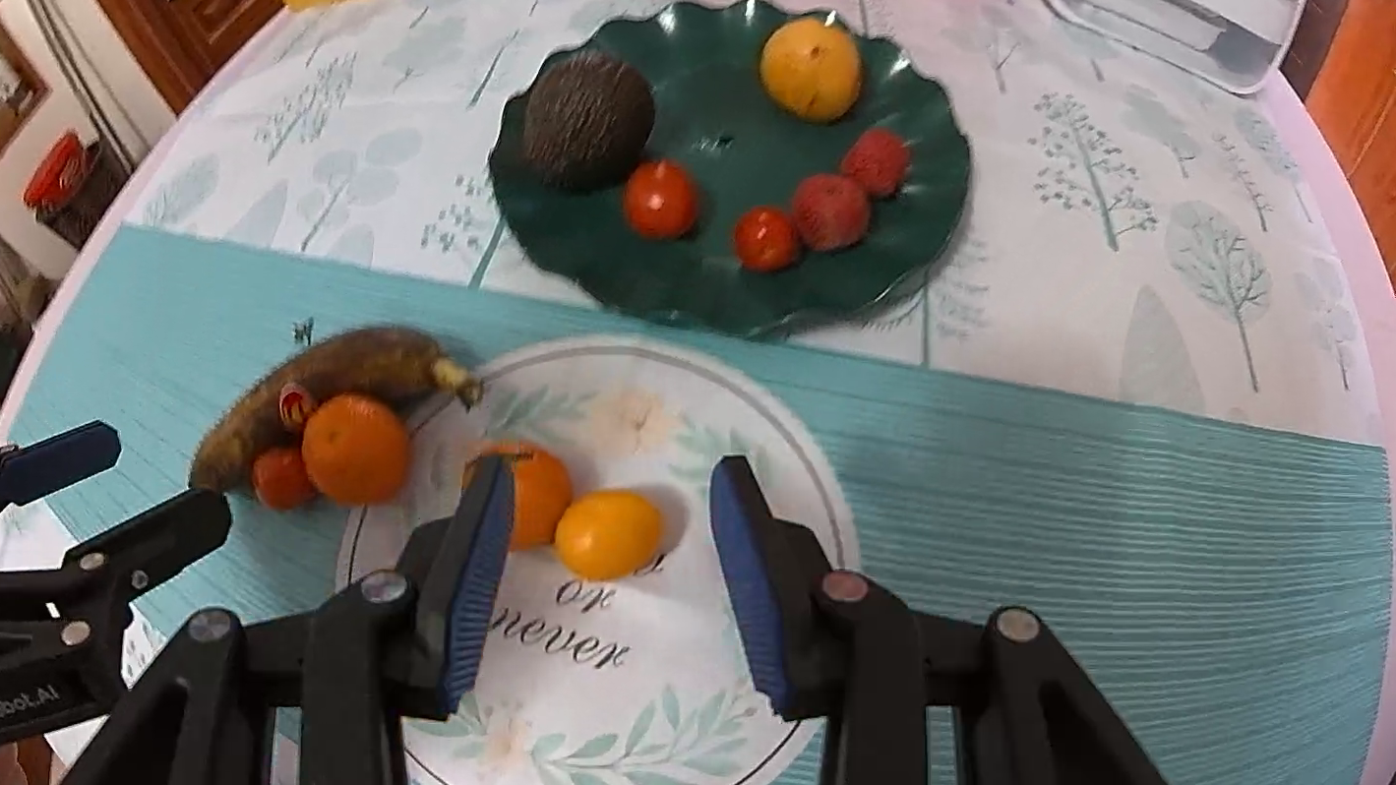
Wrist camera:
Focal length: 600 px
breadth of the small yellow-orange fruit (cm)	3.6
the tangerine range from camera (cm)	19.7
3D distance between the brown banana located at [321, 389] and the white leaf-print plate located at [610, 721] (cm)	17.6
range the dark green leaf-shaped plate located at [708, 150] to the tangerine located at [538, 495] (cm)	19.3
